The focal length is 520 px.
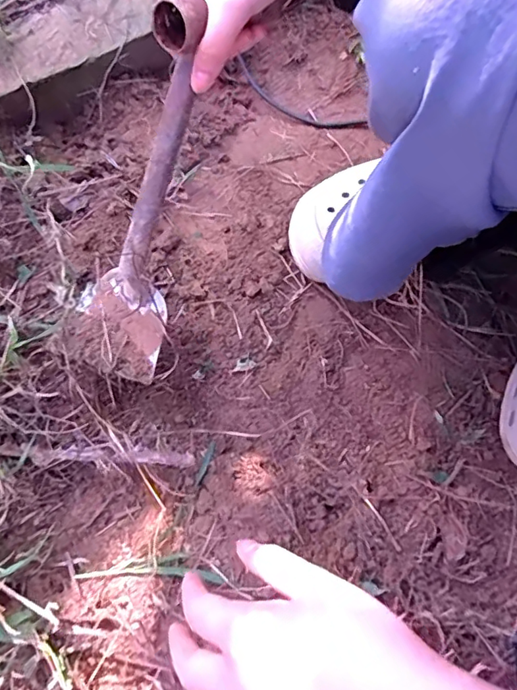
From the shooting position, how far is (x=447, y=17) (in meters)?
0.152

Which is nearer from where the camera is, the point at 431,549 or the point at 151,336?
the point at 151,336

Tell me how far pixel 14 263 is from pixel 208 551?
0.333m

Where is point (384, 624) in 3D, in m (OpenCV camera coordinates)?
(0.050, 0.109, 0.218)

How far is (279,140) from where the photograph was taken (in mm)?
576

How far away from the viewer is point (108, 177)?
0.542 meters

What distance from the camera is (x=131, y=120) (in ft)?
1.807

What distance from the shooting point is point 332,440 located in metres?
0.506

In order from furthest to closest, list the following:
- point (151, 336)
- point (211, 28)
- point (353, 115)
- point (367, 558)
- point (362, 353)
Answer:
point (353, 115)
point (362, 353)
point (367, 558)
point (151, 336)
point (211, 28)

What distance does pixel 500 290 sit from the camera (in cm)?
53.8

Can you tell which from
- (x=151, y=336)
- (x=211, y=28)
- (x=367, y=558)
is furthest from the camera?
(x=367, y=558)

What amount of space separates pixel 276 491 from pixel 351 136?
0.384 m

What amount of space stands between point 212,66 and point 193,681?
1.095 feet

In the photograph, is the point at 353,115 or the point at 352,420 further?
the point at 353,115

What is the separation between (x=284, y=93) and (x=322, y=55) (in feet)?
0.210

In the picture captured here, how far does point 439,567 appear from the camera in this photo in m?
0.476

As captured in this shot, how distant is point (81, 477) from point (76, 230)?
24.1cm

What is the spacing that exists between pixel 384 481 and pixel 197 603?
26.7 centimetres

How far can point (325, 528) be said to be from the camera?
48.1cm

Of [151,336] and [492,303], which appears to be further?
[492,303]

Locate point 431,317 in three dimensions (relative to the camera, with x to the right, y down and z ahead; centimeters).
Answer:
(17.3, -2.9, 52.9)

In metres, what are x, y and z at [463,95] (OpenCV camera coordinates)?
(0.065, -0.079, 0.162)

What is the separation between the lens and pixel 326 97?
1.934 feet
